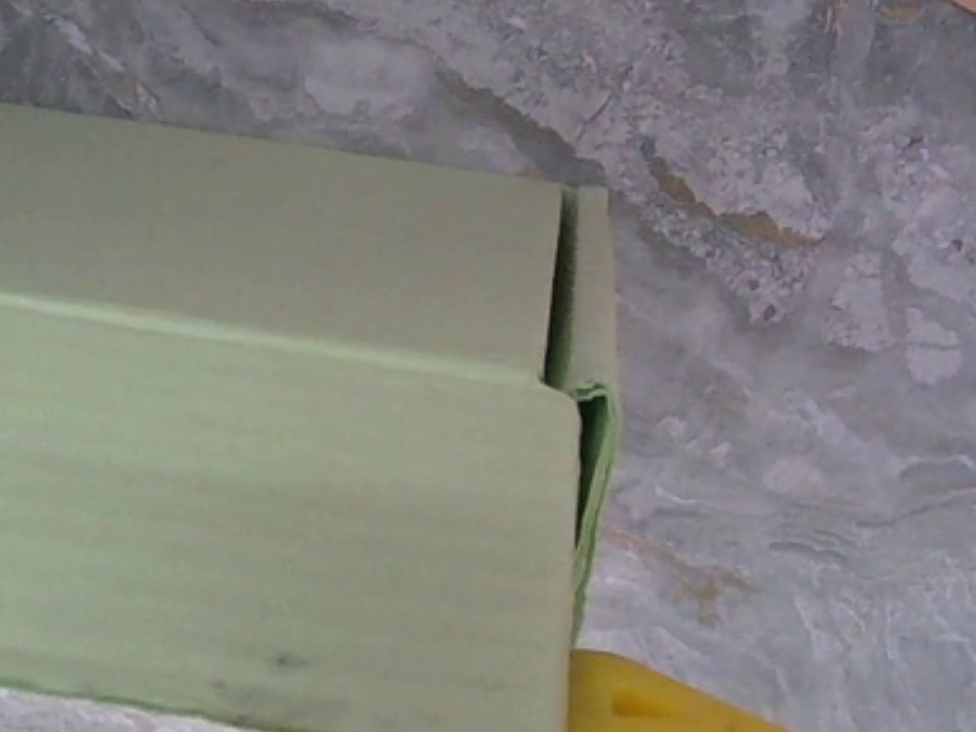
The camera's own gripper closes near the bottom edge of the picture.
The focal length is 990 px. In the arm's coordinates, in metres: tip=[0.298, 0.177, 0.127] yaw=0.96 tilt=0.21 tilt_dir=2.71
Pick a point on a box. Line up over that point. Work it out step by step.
Box: pixel (228, 427)
Going straight down, the gripper lands at: (574, 385)
Error right in the image ≈ -0.025 m
Error up in the image ≈ 0.031 m, ignoring height (the point only appears below the landing spot because of the viewpoint)
Image right, in the arm's axes = (cos(yaw), sin(yaw)) = (cos(0.96), sin(0.96)) = (0.574, 0.819)
Image up, in the arm's axes = (-sin(yaw), cos(yaw)) = (-0.819, 0.574)
Move = error right · image right + error up · image up = -0.025 · (0.574, 0.819) + 0.031 · (-0.819, 0.574) = (-0.040, -0.003) m
Target = tip + move = (0.298, 0.177) + (-0.040, -0.003) = (0.258, 0.174) m
Length of the move = √((-0.040)² + (-0.003)²) = 0.040 m
Lined up before the move (within 0.02 m)? 0.040 ≥ 0.02, so no
